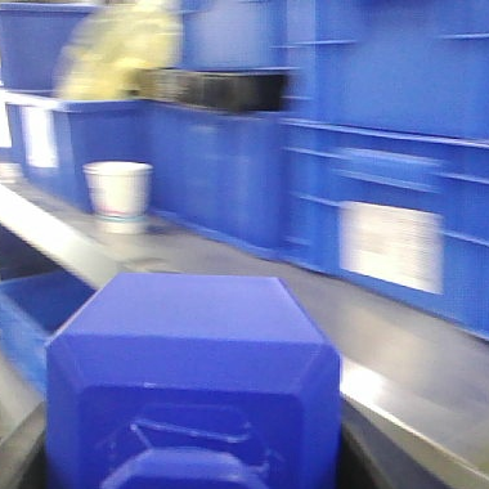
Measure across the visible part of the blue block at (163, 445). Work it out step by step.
Real size ~ 4.4 cm
Endpoints: (46, 445), (336, 445)
Size in the image = 336 - 46 = 290 px
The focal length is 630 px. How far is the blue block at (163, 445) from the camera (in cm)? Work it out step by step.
Depth = focal length * real size / size in the image = 630 * 4.4 / 290 = 9.6 cm
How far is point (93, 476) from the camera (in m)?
0.093
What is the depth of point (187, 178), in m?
0.926
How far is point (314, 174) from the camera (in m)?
0.699
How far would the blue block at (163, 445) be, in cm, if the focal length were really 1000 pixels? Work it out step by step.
Depth = focal length * real size / size in the image = 1000 * 4.4 / 290 = 15.2 cm
